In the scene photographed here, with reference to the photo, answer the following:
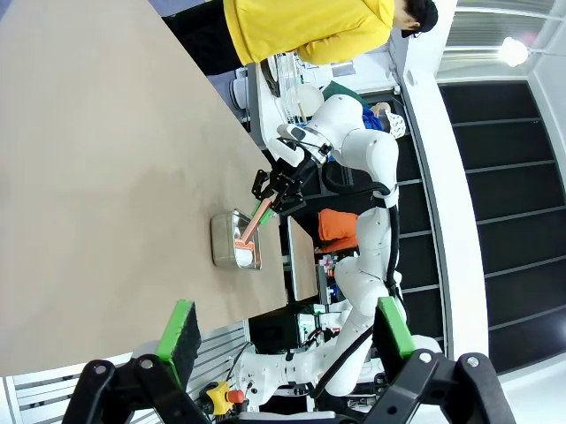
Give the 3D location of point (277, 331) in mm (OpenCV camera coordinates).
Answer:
(-34, 755, 2021)

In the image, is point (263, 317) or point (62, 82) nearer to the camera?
point (62, 82)

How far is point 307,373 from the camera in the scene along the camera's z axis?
94.6cm

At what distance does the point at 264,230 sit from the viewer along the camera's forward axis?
109.9cm

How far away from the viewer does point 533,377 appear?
10.706 ft

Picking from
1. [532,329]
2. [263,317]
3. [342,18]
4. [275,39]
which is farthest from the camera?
[532,329]

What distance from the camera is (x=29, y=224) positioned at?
23.3cm

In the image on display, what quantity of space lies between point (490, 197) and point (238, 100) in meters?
3.99

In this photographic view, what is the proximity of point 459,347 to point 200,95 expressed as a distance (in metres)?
4.83

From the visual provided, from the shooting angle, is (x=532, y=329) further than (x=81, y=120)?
Yes

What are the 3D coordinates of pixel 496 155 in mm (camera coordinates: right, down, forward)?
(3499, -1011, 4377)

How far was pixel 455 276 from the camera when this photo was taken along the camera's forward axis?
4211mm

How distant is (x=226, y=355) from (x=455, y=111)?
210.77 inches

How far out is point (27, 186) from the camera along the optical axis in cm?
23.4

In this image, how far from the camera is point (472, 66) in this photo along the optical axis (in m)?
4.60

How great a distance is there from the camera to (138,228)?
1.358ft

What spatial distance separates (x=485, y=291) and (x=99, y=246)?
5037 millimetres

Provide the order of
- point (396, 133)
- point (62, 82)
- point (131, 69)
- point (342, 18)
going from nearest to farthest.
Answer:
point (62, 82), point (131, 69), point (342, 18), point (396, 133)

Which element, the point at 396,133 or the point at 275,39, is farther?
the point at 396,133

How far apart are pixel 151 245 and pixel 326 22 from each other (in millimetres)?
1073

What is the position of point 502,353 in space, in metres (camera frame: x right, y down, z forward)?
(3.355, 2.087, 3.761)

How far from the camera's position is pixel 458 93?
4.74 metres

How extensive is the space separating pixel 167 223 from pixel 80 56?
0.29 m
